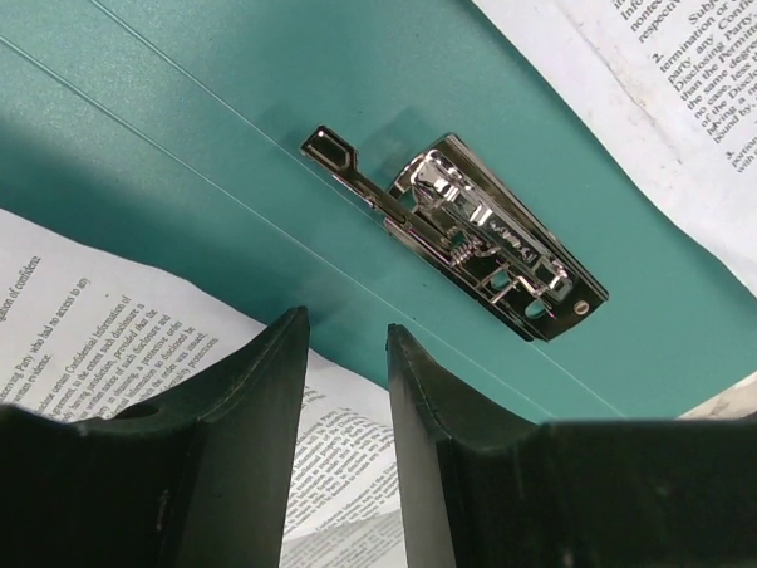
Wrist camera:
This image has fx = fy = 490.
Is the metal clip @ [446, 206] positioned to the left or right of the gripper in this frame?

right

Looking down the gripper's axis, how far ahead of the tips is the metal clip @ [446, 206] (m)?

0.03 m

